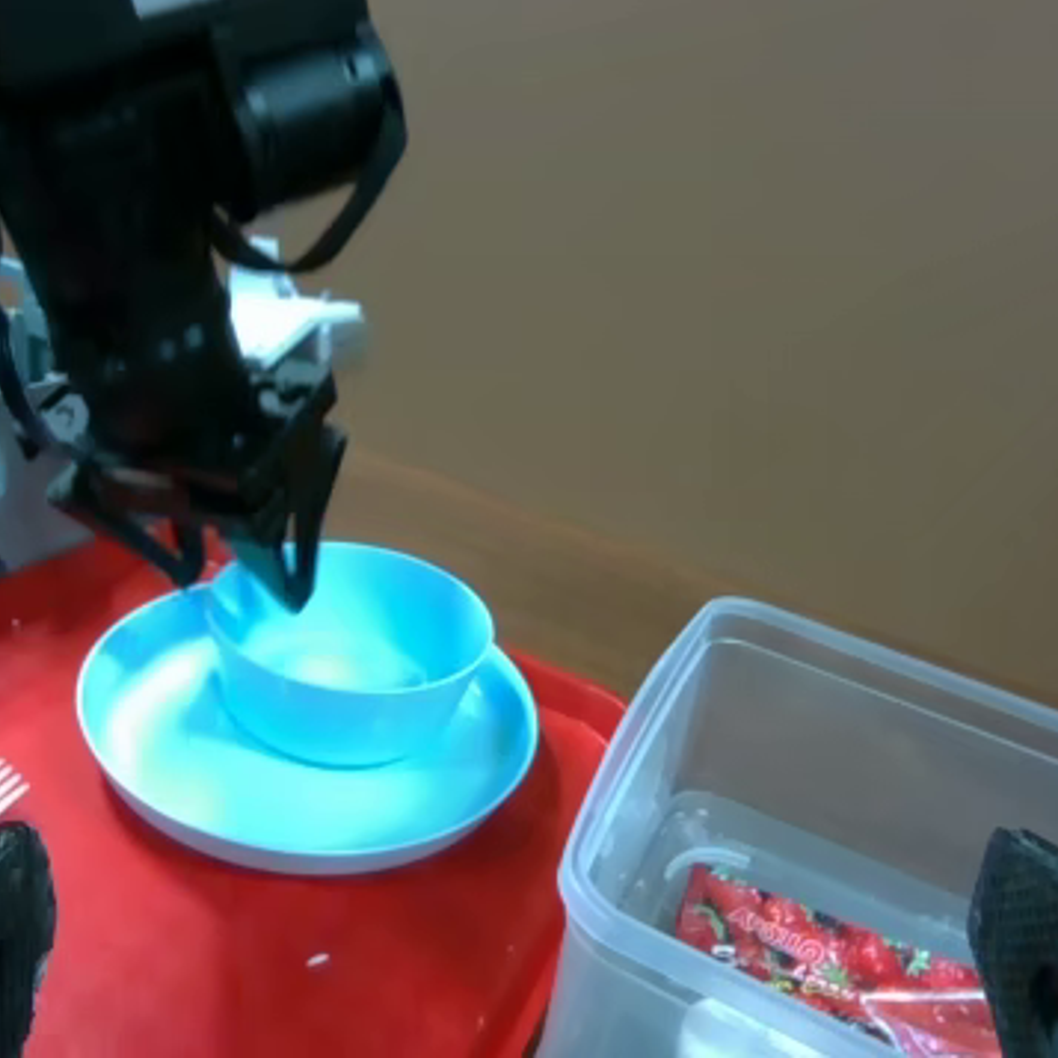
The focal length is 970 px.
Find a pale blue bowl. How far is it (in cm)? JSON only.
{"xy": [360, 697], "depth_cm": 34.8}
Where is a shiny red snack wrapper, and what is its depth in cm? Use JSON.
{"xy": [893, 988], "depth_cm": 31.9}
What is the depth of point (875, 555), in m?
0.575
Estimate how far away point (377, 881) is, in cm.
33.5
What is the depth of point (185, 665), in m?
0.417
